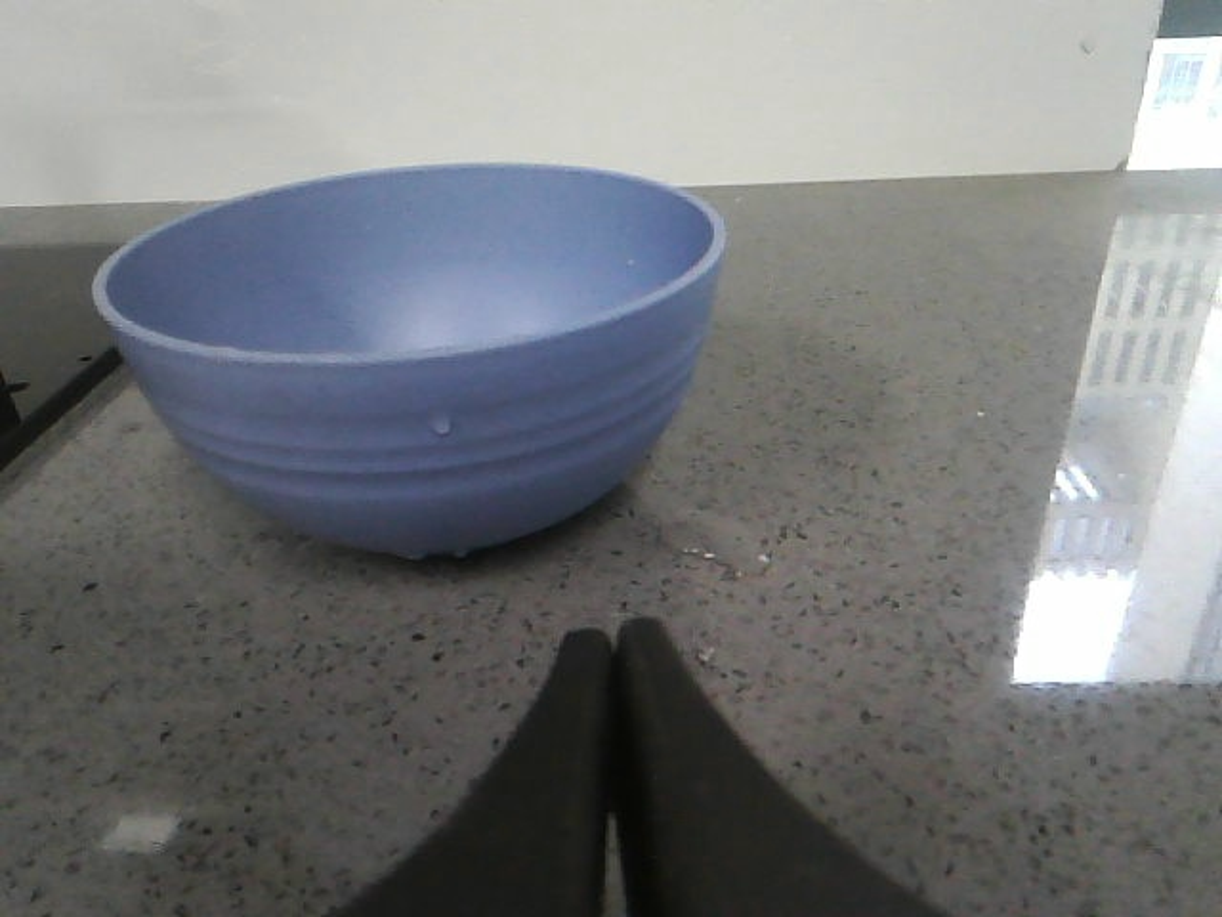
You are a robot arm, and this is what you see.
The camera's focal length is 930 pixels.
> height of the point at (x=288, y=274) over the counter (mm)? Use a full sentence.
Measured up from the counter, the point at (x=288, y=274) is at 50 mm.
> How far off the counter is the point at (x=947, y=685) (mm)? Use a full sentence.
The point at (x=947, y=685) is 0 mm above the counter.
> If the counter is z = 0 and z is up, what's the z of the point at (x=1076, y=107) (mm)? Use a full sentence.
The point at (x=1076, y=107) is 36 mm above the counter.
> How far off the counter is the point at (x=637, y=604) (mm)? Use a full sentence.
Relative to the counter, the height of the point at (x=637, y=604) is 0 mm.
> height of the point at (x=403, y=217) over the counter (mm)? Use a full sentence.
The point at (x=403, y=217) is 58 mm above the counter.
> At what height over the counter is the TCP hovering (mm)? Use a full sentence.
The fingertips are 60 mm off the counter.
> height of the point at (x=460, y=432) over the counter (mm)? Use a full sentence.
Measured up from the counter, the point at (x=460, y=432) is at 57 mm.
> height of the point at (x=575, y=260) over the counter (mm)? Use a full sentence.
The point at (x=575, y=260) is 47 mm above the counter.
